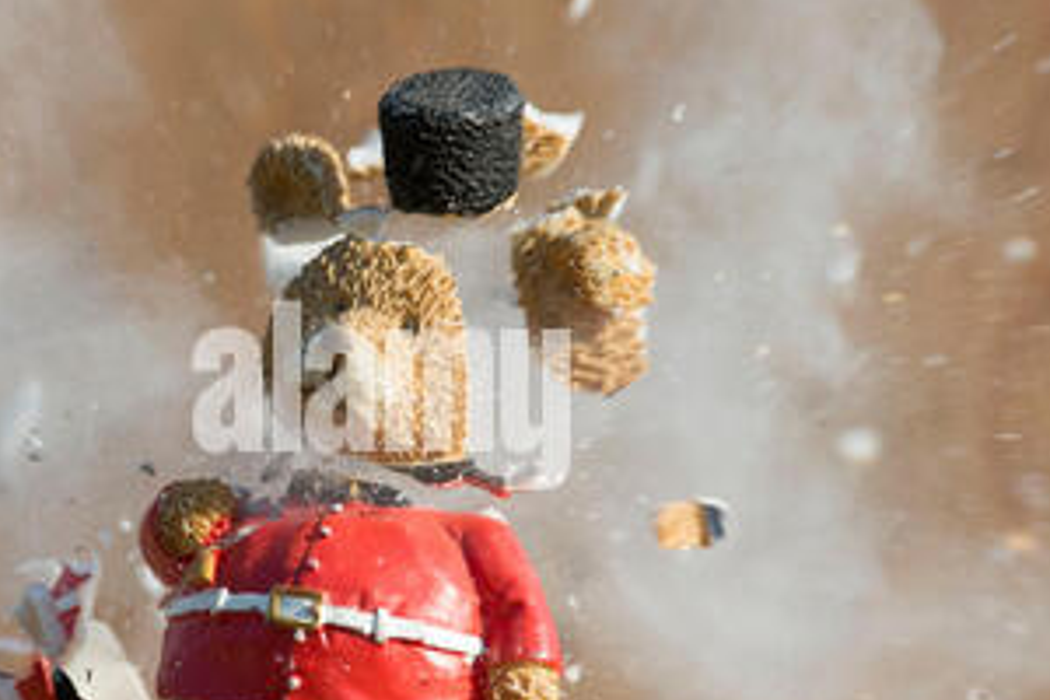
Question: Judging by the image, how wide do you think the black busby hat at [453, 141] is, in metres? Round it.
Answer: 0.03 metres.

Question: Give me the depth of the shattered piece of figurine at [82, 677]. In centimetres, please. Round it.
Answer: 53 centimetres.

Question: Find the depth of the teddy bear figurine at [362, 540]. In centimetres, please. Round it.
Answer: 48 centimetres.

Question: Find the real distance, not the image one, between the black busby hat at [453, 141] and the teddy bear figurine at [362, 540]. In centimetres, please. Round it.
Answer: 9 centimetres.

